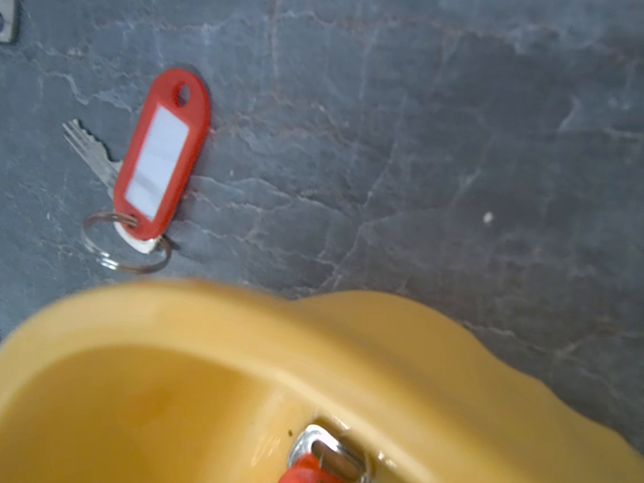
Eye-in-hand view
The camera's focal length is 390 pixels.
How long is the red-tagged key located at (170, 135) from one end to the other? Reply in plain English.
Maybe 4.9 centimetres.
